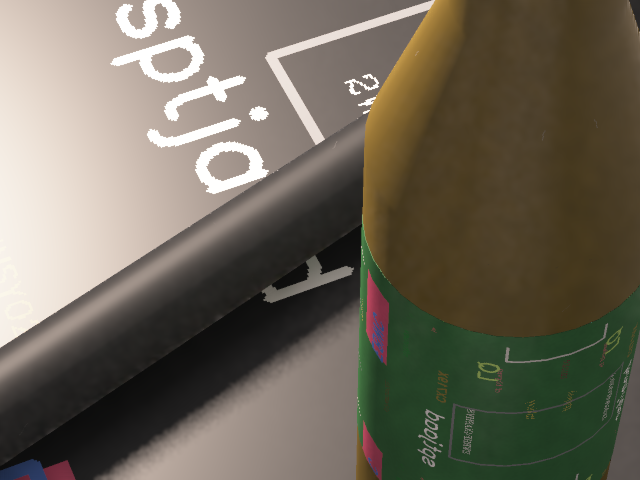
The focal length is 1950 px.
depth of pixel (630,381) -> around 0.51 m
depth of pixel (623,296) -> around 0.38 m
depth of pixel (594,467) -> around 0.43 m
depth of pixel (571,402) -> around 0.40 m
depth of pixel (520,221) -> around 0.35 m
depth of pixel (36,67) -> around 0.58 m
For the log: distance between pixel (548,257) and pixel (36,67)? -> around 0.26 m
